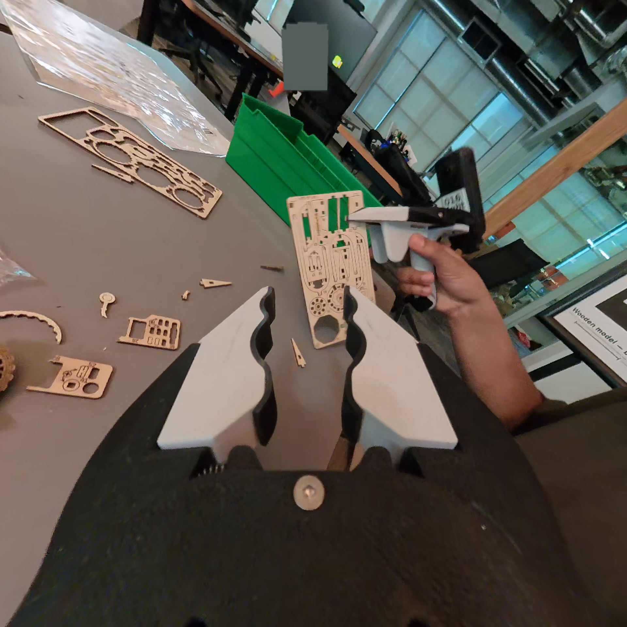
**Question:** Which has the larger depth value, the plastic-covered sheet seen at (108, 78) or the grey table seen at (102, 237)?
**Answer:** the plastic-covered sheet

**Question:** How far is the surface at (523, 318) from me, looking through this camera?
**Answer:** approx. 126.2 inches

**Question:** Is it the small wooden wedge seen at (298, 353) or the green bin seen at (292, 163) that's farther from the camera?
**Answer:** the green bin

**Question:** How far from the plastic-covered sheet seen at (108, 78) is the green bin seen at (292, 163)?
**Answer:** approx. 11.3 inches

